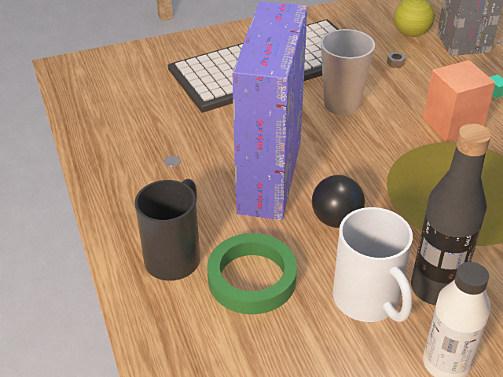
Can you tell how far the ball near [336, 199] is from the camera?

It's roughly 36.0 inches from the lens.

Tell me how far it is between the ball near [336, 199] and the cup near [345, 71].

About 9.4 inches.

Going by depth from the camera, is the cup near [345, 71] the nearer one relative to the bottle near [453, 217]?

Nope

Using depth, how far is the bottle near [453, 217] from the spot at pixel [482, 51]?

My estimate is 22.4 inches.

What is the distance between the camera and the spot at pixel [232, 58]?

It's 47.8 inches away.

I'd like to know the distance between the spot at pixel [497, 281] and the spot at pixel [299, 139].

~12.9 inches

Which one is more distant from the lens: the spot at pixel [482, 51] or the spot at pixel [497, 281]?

The spot at pixel [482, 51] is deeper.

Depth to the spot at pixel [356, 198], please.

About 36.3 inches from the camera.

